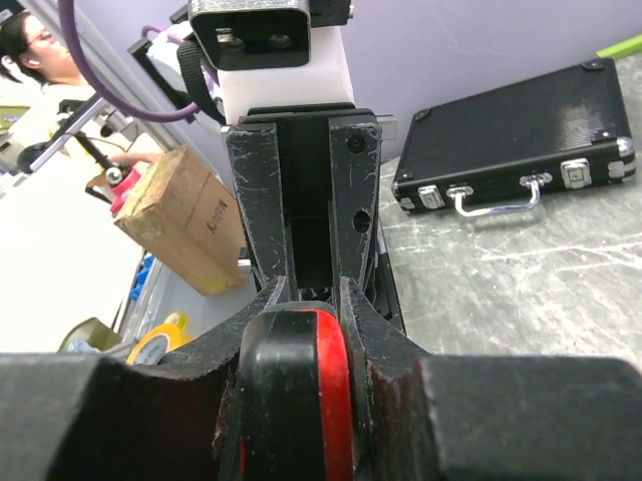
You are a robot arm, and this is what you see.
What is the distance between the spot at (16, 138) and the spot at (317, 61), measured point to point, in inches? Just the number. 122
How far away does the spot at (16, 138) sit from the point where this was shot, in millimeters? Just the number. 2489
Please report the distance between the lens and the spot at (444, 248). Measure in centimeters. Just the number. 55
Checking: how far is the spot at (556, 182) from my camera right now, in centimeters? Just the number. 49
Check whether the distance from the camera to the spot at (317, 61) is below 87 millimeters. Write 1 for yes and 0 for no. 0
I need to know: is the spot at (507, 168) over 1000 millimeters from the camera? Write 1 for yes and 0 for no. 0
